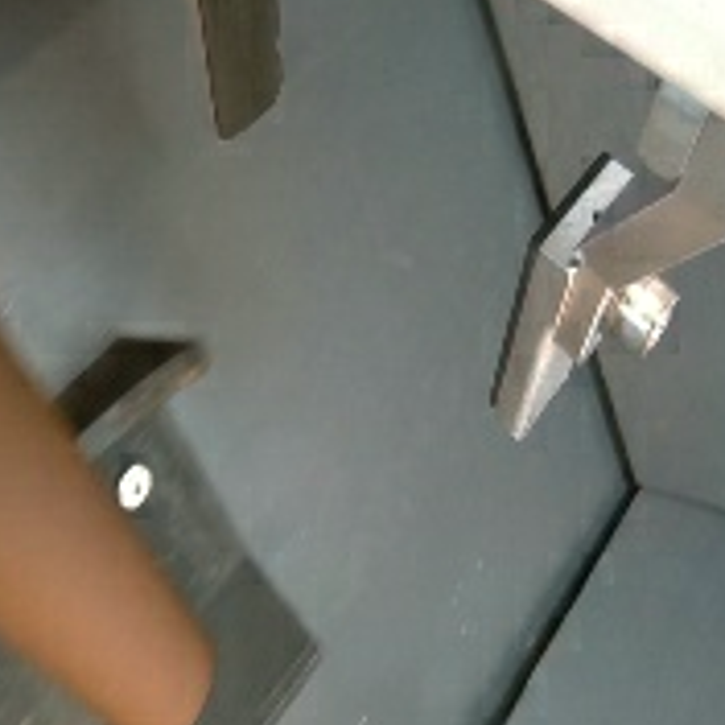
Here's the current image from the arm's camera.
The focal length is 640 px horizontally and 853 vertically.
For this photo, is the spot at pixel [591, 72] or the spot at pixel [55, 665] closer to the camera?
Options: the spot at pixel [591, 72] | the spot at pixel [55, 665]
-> the spot at pixel [55, 665]
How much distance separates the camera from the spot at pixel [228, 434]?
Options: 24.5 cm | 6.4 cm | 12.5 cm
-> 24.5 cm
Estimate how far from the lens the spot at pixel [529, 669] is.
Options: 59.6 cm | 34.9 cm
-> 34.9 cm
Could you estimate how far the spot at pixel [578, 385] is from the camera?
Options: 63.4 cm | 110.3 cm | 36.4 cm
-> 36.4 cm
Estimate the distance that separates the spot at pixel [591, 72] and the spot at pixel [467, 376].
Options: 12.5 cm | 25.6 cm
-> 12.5 cm
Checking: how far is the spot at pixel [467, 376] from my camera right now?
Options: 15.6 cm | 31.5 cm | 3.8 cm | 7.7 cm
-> 31.5 cm
